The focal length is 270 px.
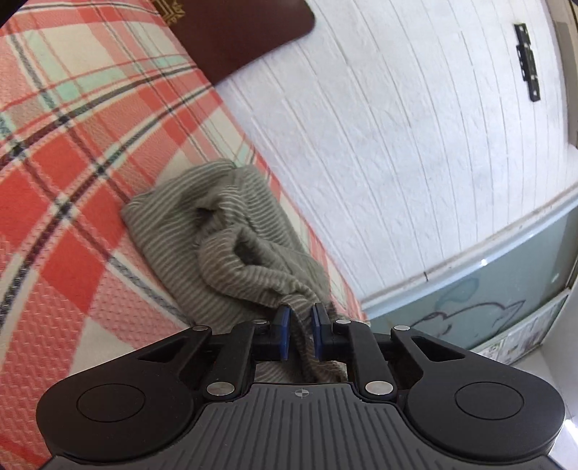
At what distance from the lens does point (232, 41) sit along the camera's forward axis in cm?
40.3

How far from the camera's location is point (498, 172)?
681 mm

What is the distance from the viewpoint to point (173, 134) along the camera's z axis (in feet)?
0.808

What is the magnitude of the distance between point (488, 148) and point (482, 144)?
0.101 feet

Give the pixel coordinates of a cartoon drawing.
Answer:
(488, 311)

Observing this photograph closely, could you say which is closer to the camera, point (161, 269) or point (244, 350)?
point (244, 350)

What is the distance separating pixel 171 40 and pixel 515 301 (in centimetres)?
196.3

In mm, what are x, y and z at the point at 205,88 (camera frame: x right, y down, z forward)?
(-156, -256, 375)

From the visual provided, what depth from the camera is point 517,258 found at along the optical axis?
0.979 meters

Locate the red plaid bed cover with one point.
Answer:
(65, 174)

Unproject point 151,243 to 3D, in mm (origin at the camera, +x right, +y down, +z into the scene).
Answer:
(-95, 0, 156)

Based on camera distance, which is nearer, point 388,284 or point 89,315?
point 89,315

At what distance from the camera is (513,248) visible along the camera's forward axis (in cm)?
92.5

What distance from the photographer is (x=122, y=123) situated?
177mm

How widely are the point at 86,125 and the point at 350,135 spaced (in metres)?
0.553

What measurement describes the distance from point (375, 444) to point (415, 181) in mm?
749

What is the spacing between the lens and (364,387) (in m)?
0.061

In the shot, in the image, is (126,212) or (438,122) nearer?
(126,212)

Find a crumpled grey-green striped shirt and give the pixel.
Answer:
[231, 249]

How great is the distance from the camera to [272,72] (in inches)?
18.84
